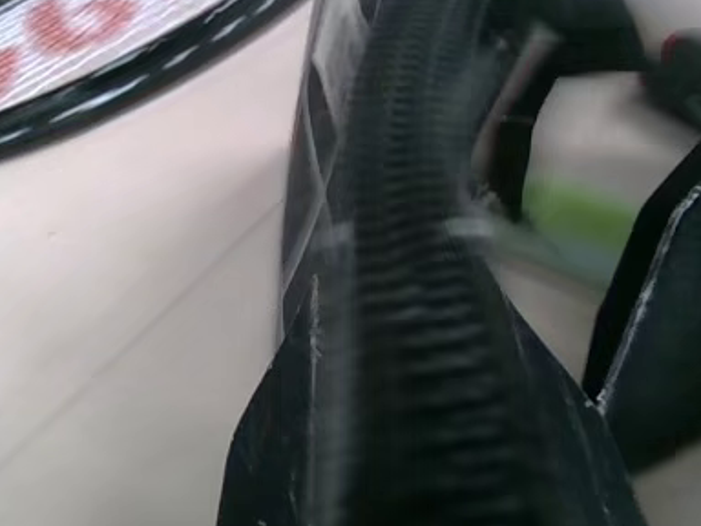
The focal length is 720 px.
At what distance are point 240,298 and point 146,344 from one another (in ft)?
0.102

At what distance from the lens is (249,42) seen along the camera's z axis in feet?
1.200

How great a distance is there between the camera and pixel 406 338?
0.209 ft

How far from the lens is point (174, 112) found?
33.1 cm

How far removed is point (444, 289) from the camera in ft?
0.213

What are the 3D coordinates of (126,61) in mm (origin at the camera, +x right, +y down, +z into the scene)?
(-108, -97, 339)

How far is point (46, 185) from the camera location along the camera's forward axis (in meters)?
0.312

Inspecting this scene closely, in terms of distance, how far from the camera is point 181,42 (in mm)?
346

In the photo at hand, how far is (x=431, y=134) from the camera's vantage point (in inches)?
2.88

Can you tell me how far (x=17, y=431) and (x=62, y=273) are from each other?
0.070 meters

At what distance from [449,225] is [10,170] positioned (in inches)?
12.49

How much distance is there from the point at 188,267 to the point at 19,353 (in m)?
0.061

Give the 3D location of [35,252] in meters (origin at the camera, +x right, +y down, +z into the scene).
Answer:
(-0.121, -0.004, 0.272)

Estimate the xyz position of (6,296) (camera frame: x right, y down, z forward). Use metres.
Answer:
(-0.125, 0.012, 0.256)

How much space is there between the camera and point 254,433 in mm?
75

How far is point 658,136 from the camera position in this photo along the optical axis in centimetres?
21.8
